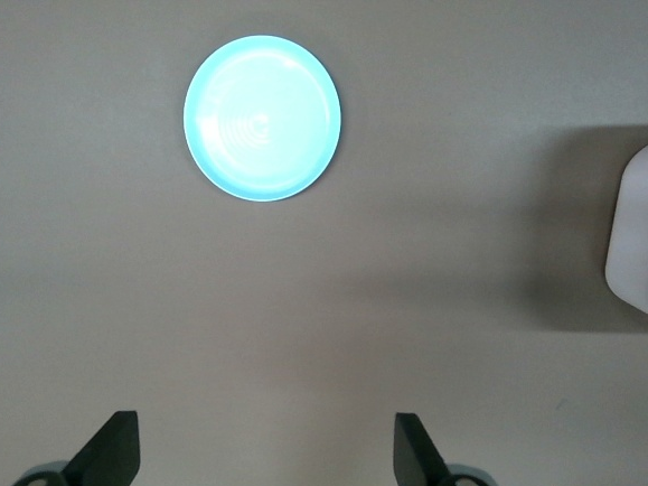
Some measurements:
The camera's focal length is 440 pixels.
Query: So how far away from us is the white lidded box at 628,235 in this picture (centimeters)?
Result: About 48.8cm from the camera.
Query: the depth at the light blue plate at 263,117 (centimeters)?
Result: The depth is 52.0cm.
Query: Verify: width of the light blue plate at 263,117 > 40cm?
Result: no
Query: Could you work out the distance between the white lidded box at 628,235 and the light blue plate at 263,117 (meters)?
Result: 0.442m
